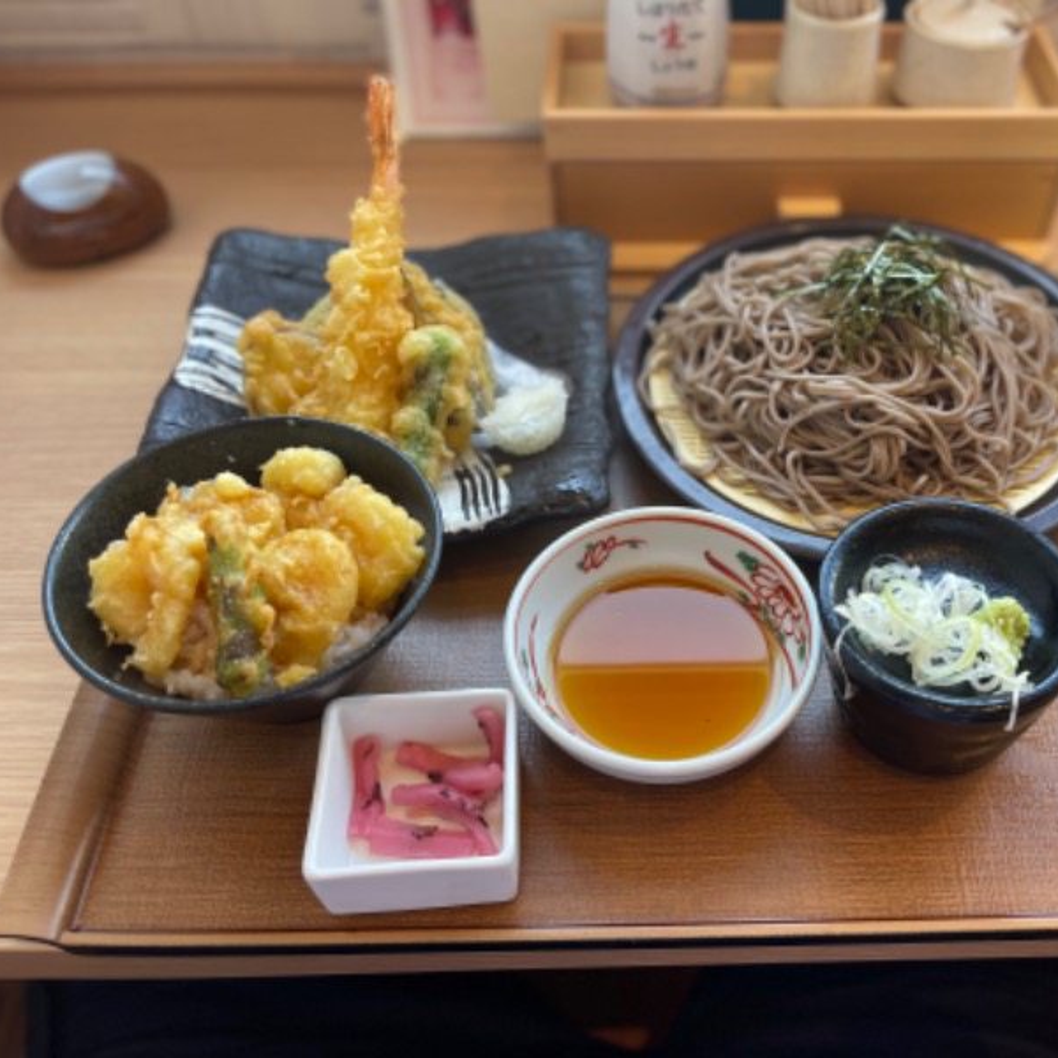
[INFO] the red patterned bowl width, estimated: 12.2 cm
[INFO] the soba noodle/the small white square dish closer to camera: the small white square dish
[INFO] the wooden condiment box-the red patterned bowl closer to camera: the red patterned bowl
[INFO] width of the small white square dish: 8.5 cm
